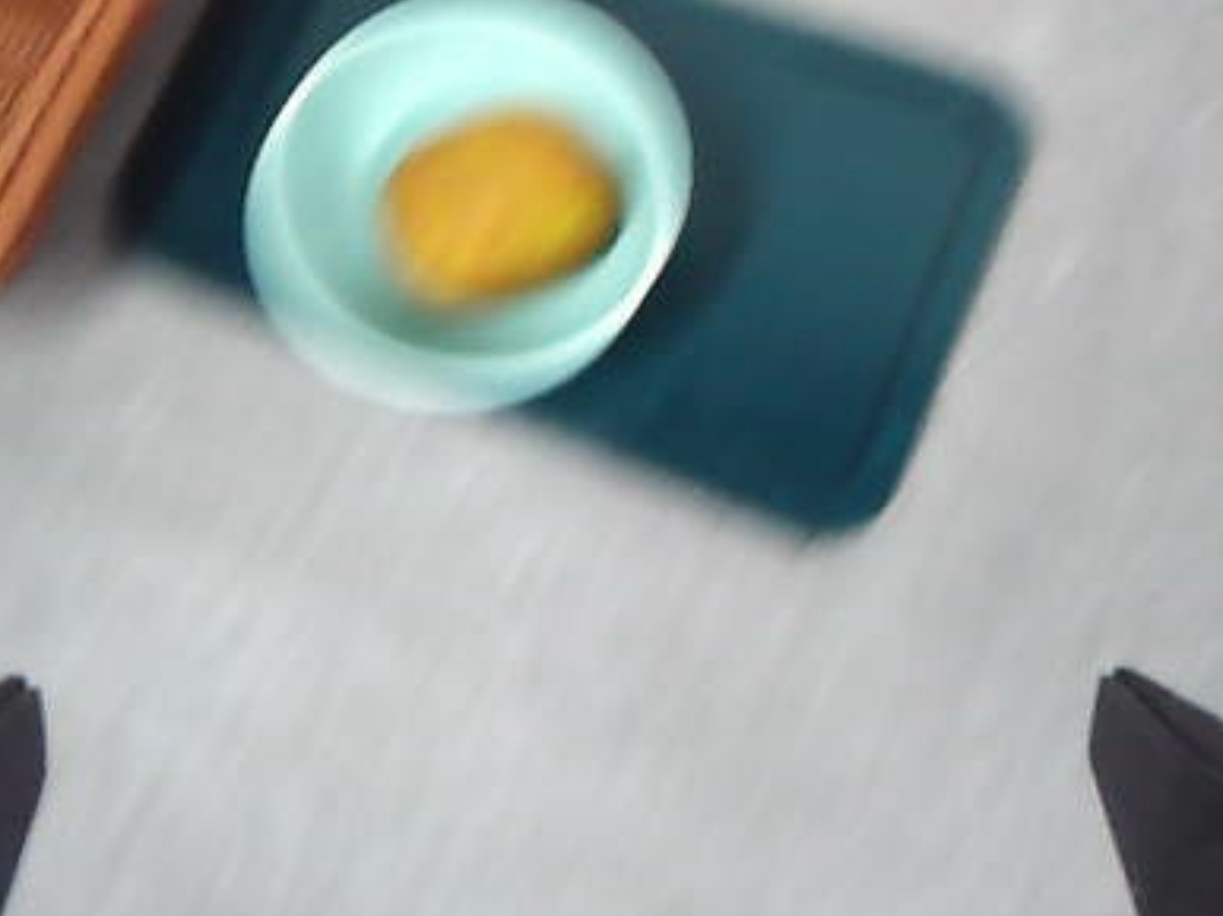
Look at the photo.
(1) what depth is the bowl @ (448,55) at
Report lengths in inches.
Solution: approx. 16.9 in
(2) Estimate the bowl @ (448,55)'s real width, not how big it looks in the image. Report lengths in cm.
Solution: approx. 11.9 cm
